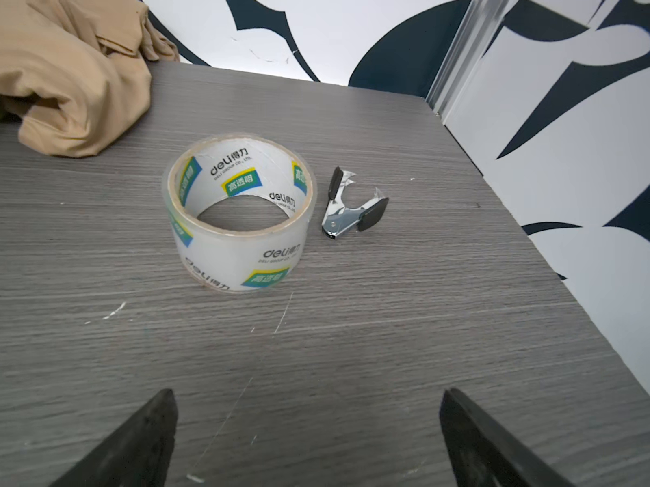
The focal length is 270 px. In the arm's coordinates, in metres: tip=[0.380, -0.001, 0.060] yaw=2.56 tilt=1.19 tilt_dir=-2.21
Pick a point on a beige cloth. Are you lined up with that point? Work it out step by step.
Beige cloth: pixel (62, 51)
Spot straight below the gripper: (294, 429)
Gap right in the image ~ -0.182 m
Gap up in the image ~ 0.204 m
Image right, in the arm's axes = (cos(yaw), sin(yaw)) = (cos(2.56), sin(2.56)) = (-0.836, 0.549)
Image up, in the arm's axes = (-sin(yaw), cos(yaw)) = (-0.549, -0.836)
Move = gap right * image right + gap up * image up = -0.182 * (-0.836, 0.549) + 0.204 * (-0.549, -0.836) = (0.040, -0.270) m
New position = tip + move = (0.380, -0.001) + (0.040, -0.270) = (0.420, -0.271) m
Length of the move = sqrt(0.040**2 + (-0.270)**2) = 0.273 m
Lined up (within 0.02 m)? 0.273 >= 0.02, so no
